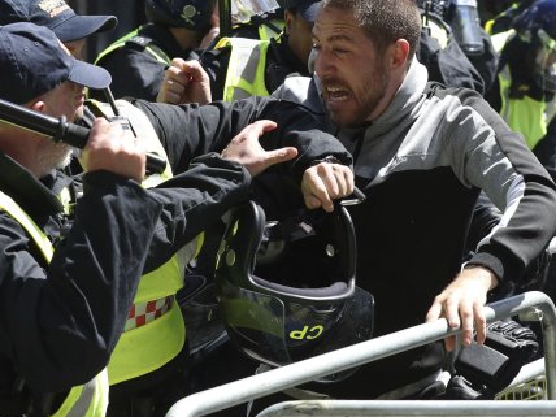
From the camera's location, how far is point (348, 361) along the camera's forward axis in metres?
6.44

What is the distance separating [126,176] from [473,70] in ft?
16.5

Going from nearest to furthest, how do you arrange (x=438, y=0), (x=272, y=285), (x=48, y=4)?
1. (x=272, y=285)
2. (x=48, y=4)
3. (x=438, y=0)

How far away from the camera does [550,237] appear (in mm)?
7705

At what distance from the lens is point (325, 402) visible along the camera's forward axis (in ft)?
19.4

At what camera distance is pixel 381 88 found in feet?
26.5

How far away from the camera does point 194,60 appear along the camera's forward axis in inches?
368

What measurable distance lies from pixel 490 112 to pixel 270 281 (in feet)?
2.77

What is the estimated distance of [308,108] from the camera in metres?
8.25

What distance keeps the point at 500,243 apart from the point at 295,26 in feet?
7.23

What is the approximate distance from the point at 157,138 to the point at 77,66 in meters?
1.08

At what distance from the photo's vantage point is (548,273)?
17.7 m

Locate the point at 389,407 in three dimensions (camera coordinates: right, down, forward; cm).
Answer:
(20, 35, 586)

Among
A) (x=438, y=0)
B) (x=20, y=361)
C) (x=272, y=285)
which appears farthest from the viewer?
(x=438, y=0)

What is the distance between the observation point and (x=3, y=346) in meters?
6.06

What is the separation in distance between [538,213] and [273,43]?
2.31 metres

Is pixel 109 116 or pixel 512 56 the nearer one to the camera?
pixel 109 116

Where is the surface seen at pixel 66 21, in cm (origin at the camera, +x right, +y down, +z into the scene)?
(-55, -48, 862)

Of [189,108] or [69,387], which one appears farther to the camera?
[189,108]

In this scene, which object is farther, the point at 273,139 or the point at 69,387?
the point at 273,139

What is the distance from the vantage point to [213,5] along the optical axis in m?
12.1

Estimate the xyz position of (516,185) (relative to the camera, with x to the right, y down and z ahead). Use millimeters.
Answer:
(557, -55, 7796)

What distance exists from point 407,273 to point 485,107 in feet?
1.56
